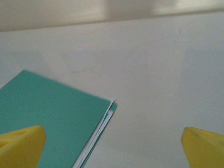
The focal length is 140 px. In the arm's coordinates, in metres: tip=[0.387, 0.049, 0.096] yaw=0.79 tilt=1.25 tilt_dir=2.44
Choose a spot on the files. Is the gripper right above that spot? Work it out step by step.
Files: at (105, 117)
Going straight down, the gripper lands at: (128, 165)
Gap right in the image: about -0.029 m
Gap up in the image: about 0.063 m
Image right, in the arm's axes = (cos(yaw), sin(yaw)) = (cos(0.79), sin(0.79)) = (0.704, 0.710)
Image up, in the arm's axes = (-sin(yaw), cos(yaw)) = (-0.710, 0.704)
Move = gap right * image right + gap up * image up = -0.029 * (0.704, 0.710) + 0.063 * (-0.710, 0.704) = (-0.065, 0.024) m
Target = tip + move = (0.387, 0.049) + (-0.065, 0.024) = (0.322, 0.073) m
Distance to move = sqrt((-0.065)^2 + 0.024^2) = 0.069 m
Lined up (within 0.02 m)? 0.069 >= 0.02, so no
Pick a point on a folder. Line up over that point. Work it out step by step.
Folder: at (53, 119)
Going straight down, the gripper lands at: (128, 165)
Gap right in the image: about -0.116 m
Gap up in the image: about 0.070 m
Image right, in the arm's axes = (cos(yaw), sin(yaw)) = (cos(0.79), sin(0.79)) = (0.704, 0.710)
Image up, in the arm's axes = (-sin(yaw), cos(yaw)) = (-0.710, 0.704)
Move = gap right * image right + gap up * image up = -0.116 * (0.704, 0.710) + 0.070 * (-0.710, 0.704) = (-0.131, -0.033) m
Target = tip + move = (0.387, 0.049) + (-0.131, -0.033) = (0.256, 0.016) m
Distance to move = sqrt((-0.131)^2 + (-0.033)^2) = 0.135 m
Already lined up (within 0.02 m)? 0.135 >= 0.02, so no
